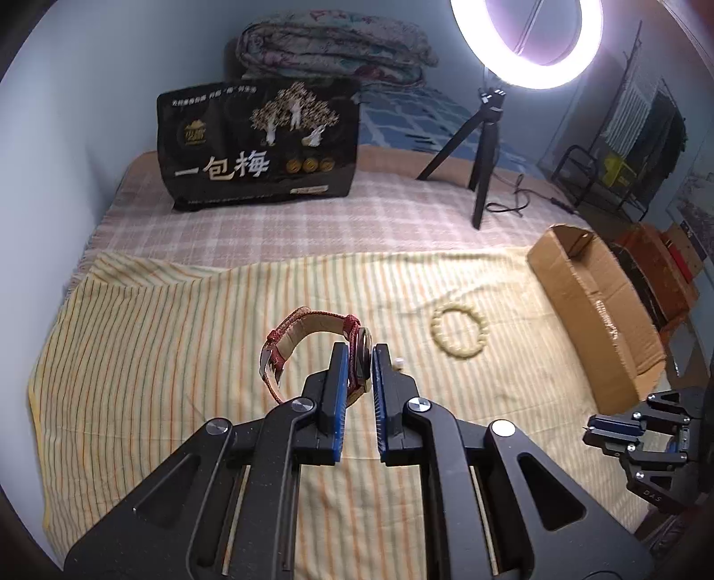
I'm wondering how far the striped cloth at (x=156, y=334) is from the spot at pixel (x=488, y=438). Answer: 23.9 cm
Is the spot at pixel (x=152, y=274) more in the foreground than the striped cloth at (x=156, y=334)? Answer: no
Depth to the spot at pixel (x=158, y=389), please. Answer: 15.7 cm
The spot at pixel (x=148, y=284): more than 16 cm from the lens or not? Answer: yes
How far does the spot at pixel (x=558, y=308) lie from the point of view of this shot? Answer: 28.0 cm
